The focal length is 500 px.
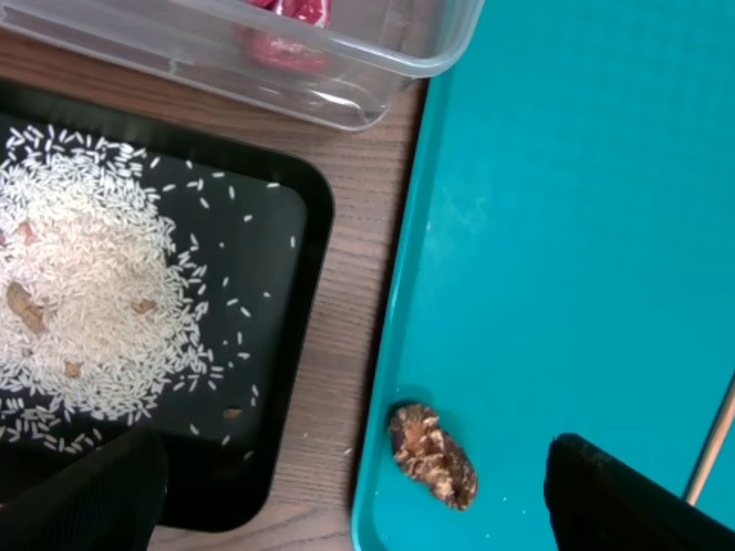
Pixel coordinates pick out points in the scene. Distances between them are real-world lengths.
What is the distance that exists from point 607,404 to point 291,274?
0.21 metres

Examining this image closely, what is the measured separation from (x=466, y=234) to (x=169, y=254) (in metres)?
0.17

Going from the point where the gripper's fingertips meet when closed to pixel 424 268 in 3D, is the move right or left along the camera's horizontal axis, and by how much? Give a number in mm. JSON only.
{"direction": "right", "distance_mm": 36}

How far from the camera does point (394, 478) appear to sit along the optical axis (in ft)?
0.96

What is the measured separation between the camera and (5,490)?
24.1 cm

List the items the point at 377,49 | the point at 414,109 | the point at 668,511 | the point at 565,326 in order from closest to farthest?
the point at 668,511
the point at 377,49
the point at 414,109
the point at 565,326

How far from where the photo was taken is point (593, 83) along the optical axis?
302 millimetres

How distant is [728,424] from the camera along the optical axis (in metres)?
0.33

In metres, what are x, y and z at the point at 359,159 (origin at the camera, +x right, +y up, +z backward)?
(-0.005, 0.065, -0.281)

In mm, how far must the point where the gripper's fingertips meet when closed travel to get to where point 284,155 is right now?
183

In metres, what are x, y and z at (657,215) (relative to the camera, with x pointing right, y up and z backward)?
(0.183, 0.038, -0.315)

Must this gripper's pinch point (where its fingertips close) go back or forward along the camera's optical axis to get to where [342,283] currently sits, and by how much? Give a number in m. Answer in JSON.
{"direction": "forward", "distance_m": 0.188}

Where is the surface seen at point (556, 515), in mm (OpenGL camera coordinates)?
(35, -45, -92)

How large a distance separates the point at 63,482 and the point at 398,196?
23.8 cm

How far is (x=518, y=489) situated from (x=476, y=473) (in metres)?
0.03

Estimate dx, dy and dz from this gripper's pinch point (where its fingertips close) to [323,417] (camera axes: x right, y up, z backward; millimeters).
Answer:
(-22, -47, -189)

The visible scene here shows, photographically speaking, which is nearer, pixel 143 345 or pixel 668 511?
pixel 668 511

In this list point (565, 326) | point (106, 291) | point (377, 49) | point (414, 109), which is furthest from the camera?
point (565, 326)

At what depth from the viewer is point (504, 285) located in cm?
29.8

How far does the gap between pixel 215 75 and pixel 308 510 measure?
0.807 ft

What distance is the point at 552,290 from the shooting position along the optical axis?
0.30 meters

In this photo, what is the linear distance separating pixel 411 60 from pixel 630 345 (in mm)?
237

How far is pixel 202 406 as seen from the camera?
0.881 ft

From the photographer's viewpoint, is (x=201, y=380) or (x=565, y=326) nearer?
(x=201, y=380)

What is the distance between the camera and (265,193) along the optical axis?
26.9cm

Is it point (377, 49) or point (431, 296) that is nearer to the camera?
point (377, 49)

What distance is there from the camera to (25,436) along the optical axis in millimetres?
253
